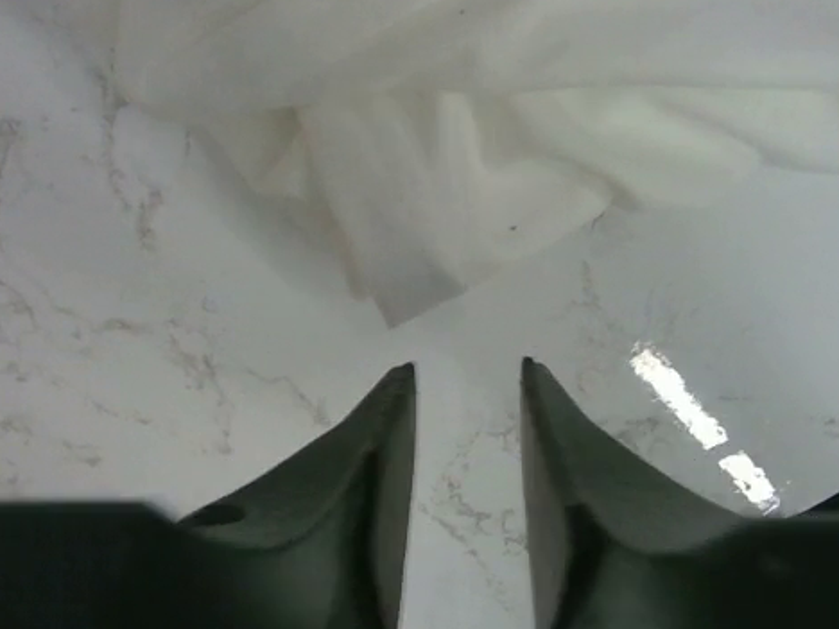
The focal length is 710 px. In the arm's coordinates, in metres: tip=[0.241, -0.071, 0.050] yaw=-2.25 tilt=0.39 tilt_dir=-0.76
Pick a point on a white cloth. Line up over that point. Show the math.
White cloth: at (447, 54)
Where the gripper would land: (463, 287)
Error right in the image ≈ -0.003 m
Error up in the image ≈ 0.064 m
Image right, in the arm's axes = (cos(yaw), sin(yaw)) = (cos(-2.25), sin(-2.25)) = (-0.628, -0.778)
Image up, in the arm's axes = (-sin(yaw), cos(yaw)) = (0.778, -0.628)
Move = error right × image right + error up × image up = -0.003 × (-0.628, -0.778) + 0.064 × (0.778, -0.628) = (0.052, -0.038) m
New position = tip + move = (0.241, -0.071) + (0.052, -0.038) = (0.293, -0.109) m
Length of the move = √(0.052² + (-0.038)²) = 0.064 m
Lined up before the move (within 0.02 m)? 0.064 ≥ 0.02, so no
